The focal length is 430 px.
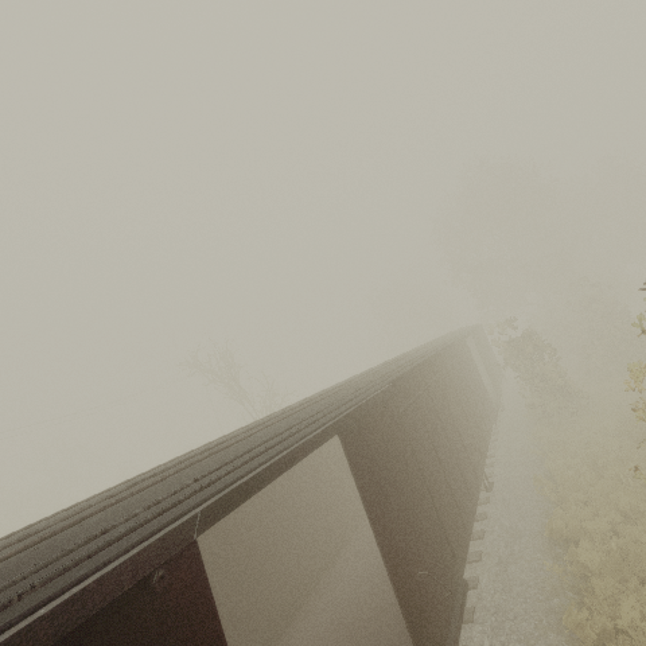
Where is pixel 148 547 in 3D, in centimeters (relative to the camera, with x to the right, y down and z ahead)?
(-108, 140, 295)

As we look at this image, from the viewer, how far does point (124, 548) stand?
296 centimetres

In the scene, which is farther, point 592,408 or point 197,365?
point 197,365

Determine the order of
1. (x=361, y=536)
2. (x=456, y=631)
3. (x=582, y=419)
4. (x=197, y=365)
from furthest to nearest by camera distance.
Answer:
(x=197, y=365)
(x=582, y=419)
(x=361, y=536)
(x=456, y=631)

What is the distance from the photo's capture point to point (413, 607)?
234 inches

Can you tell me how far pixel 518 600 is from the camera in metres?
8.79

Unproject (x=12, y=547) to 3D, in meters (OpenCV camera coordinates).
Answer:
(-2.29, 1.66, 3.56)

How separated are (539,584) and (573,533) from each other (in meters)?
2.50

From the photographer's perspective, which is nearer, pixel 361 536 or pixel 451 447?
pixel 451 447

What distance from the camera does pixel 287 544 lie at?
945 centimetres

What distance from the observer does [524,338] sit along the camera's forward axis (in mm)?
18958

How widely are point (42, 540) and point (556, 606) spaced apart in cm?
895

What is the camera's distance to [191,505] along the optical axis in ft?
11.6

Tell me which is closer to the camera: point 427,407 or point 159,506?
point 159,506

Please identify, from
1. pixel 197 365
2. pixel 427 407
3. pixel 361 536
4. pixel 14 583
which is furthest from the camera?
pixel 197 365

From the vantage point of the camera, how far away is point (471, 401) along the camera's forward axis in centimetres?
1507

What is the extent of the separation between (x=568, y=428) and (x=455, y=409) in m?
8.82

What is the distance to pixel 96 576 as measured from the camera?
267 cm

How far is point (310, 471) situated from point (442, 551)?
4.29 m

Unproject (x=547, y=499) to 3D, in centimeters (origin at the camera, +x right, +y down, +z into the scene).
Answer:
(660, 515, 1257)
